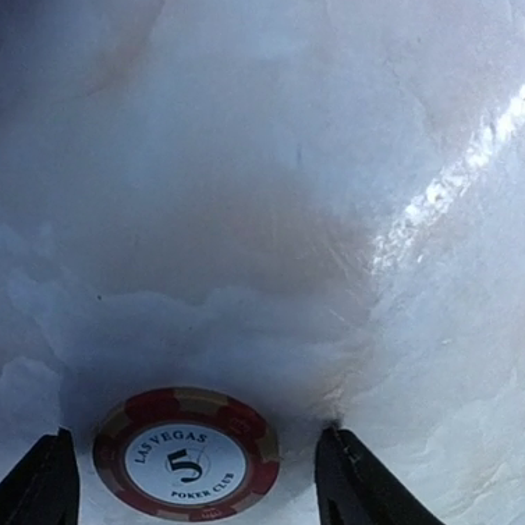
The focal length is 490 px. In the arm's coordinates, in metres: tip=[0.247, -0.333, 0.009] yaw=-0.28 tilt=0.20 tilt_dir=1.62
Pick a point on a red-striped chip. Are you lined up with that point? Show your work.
Red-striped chip: pixel (183, 453)
Going straight down, the gripper lands at: (195, 456)
Gap right in the picture ≈ -0.002 m
Gap up in the picture ≈ 0.001 m
Picture right, in the arm's axes = (cos(yaw), sin(yaw)) = (cos(-0.28), sin(-0.28)) = (0.961, -0.276)
Picture up, in the arm's axes = (-sin(yaw), cos(yaw)) = (0.276, 0.961)
Move = gap right * picture right + gap up * picture up = -0.002 * (0.961, -0.276) + 0.001 * (0.276, 0.961) = (-0.002, 0.002) m
Goal = tip + move = (0.247, -0.333) + (-0.002, 0.002) = (0.245, -0.331) m
Distance to move = sqrt((-0.002)^2 + 0.002^2) = 0.003 m
Lined up (within 0.02 m)? 0.003 < 0.02, so yes
